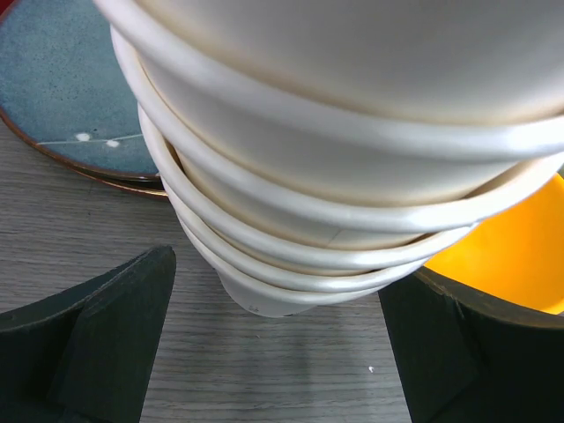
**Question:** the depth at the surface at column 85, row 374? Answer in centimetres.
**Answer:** About 8.1 centimetres from the camera.

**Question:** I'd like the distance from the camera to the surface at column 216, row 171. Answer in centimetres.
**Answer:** About 6.1 centimetres.

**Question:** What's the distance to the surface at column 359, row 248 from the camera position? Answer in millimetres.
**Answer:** Estimated at 73 millimetres.

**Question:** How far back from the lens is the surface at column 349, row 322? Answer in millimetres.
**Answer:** 198 millimetres from the camera.

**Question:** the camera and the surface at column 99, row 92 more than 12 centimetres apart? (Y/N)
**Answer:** Y

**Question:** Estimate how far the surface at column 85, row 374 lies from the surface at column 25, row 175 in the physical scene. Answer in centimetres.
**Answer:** Just about 18.7 centimetres.

